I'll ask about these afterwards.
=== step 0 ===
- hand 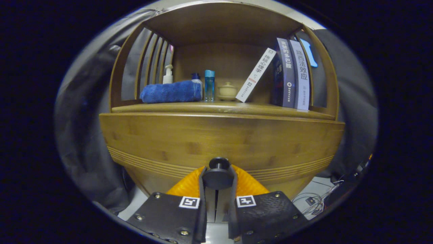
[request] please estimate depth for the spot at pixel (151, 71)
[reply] Approximately 13.0 inches.
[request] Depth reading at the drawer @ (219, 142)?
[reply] Approximately 5.7 inches.
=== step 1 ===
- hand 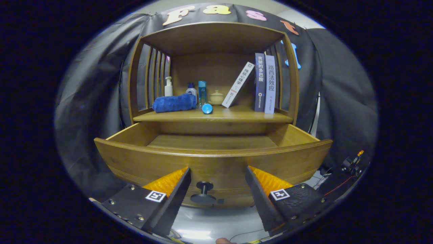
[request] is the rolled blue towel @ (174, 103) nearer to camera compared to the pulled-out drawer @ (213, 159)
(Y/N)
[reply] N.
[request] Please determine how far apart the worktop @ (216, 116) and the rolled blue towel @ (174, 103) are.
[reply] Approximately 7.3 inches.
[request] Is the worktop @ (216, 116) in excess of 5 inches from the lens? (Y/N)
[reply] Y.
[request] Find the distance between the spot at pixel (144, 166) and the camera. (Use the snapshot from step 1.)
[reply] Approximately 5.2 inches.
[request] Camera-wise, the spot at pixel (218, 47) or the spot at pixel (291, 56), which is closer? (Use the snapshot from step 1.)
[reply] The spot at pixel (291, 56).
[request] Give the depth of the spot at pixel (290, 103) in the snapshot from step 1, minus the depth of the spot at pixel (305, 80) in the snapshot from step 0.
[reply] 4.4 inches.
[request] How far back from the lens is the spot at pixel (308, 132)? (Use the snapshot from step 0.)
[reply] Approximately 5.4 inches.
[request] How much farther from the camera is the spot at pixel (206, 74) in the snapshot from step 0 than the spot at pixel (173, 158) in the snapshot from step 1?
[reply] 10.4 inches.
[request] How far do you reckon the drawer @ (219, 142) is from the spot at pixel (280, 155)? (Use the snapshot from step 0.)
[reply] Approximately 3.8 inches.
